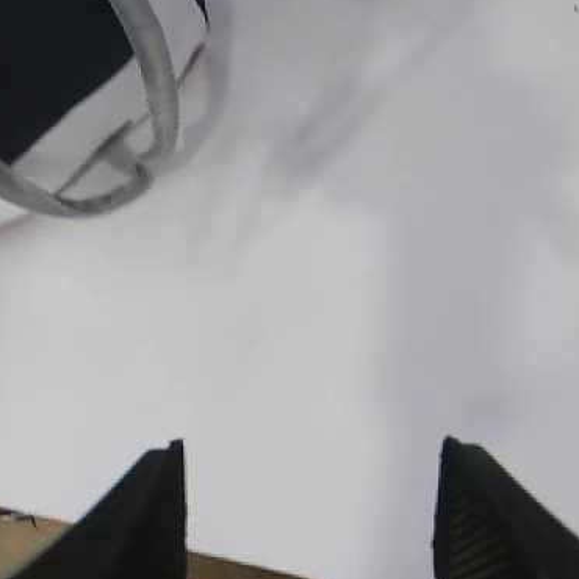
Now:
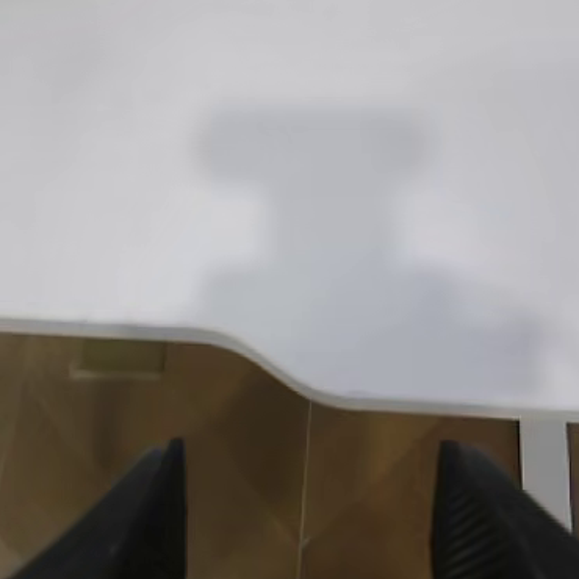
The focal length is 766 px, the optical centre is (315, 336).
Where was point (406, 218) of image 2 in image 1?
hidden
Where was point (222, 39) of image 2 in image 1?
[358, 350]
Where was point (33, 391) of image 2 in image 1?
hidden
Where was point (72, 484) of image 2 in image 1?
hidden
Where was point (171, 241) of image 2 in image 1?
[300, 524]
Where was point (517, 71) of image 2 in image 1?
out of view
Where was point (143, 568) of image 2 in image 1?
on the gripper
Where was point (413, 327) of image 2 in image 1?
out of view
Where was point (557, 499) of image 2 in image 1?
out of view
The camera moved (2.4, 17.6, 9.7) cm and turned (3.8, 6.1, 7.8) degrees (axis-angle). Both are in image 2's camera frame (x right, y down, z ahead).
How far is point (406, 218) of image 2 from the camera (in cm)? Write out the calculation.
Same point in image 1: hidden, so can't triangulate
Depth by eye ≈ 32.4 cm
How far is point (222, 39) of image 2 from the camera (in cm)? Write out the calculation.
Same point in image 1: (358, 350)
Lens distortion: small
Without the rotation = (358, 350) rotated by (-3.8, -6.1, -7.8) degrees = (282, 400)
Shift in y = 400 - 39 = 361 px
Pixels from centre = 400 - 336 = 64 px
Depth = (focal length × move down - pixels from centre × move ahead) / shift = (766 × 17.6 - 64 × 9.7) / 361 = (13481.6 - 620.8) / 361 = 12860.8 / 361 = 35.6 cm
